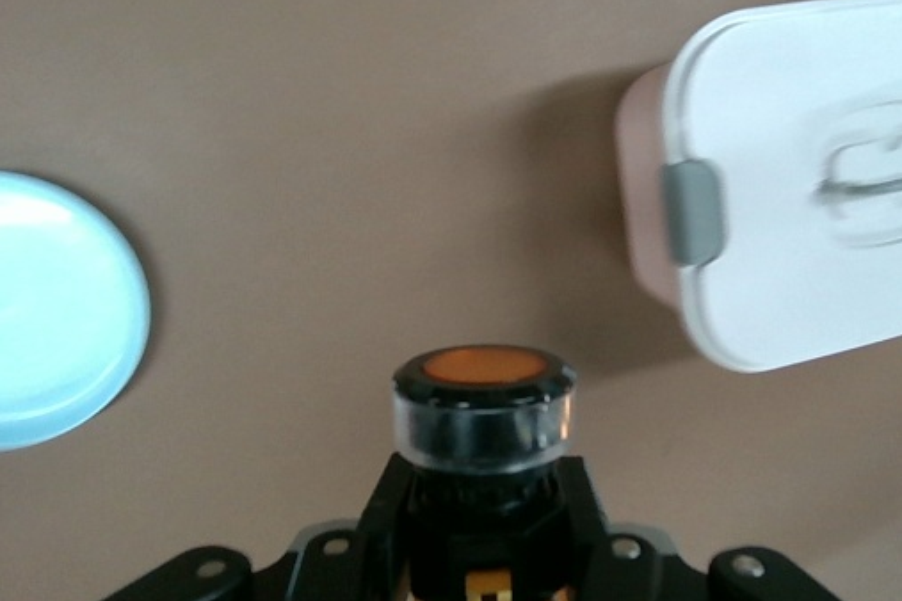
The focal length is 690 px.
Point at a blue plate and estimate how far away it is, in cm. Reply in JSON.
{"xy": [54, 303], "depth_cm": 46.9}
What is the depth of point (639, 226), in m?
0.536
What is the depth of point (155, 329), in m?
0.494
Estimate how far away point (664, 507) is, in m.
0.640
